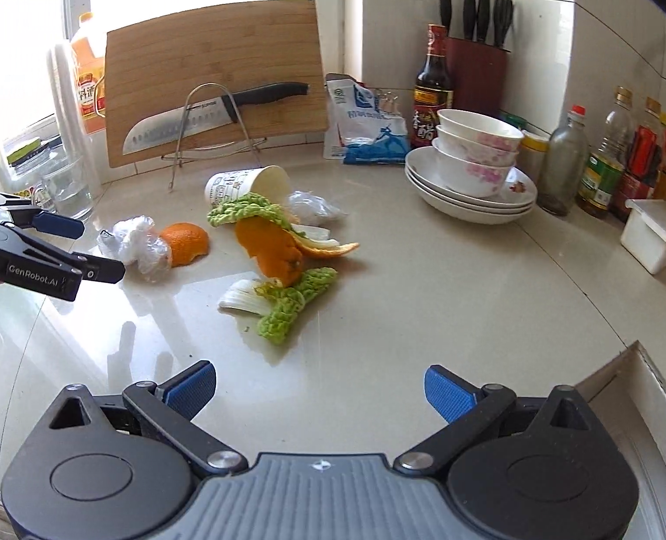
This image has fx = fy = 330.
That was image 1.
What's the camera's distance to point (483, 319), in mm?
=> 255
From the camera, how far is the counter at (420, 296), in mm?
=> 275
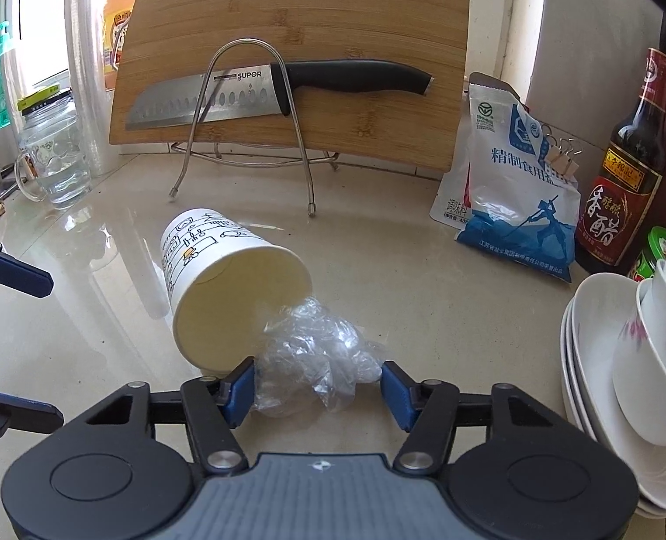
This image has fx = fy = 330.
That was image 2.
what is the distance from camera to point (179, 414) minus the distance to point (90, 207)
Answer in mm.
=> -201
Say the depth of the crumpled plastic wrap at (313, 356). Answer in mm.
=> 125
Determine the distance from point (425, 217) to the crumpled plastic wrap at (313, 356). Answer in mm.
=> 207
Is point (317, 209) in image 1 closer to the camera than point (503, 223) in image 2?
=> no
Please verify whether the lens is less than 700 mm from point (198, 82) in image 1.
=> yes
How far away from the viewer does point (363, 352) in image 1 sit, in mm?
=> 231
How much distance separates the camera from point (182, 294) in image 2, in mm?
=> 111
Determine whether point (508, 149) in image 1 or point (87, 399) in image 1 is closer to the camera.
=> point (87, 399) in image 1
